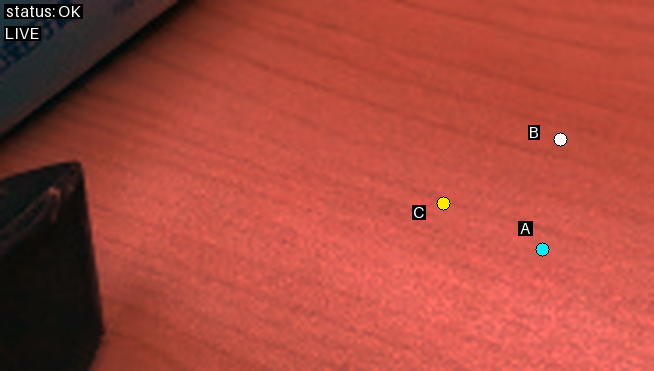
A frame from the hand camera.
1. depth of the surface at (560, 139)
4.2 in
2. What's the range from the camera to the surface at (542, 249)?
4.0 in
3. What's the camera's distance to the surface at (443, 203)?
4.2 in
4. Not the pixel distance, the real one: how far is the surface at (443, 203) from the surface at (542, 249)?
0.6 in
